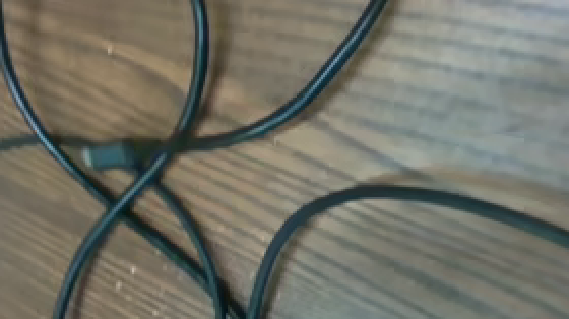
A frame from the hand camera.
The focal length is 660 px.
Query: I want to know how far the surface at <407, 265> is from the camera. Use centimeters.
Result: approx. 22.0 centimeters
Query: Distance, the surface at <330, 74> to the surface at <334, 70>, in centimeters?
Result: approx. 0.2 centimeters
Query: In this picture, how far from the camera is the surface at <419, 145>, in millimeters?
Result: approx. 216 millimeters
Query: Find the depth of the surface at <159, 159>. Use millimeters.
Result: approx. 247 millimeters
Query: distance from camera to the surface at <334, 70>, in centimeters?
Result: approx. 22.0 centimeters
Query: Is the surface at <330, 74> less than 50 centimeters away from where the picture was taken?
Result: yes
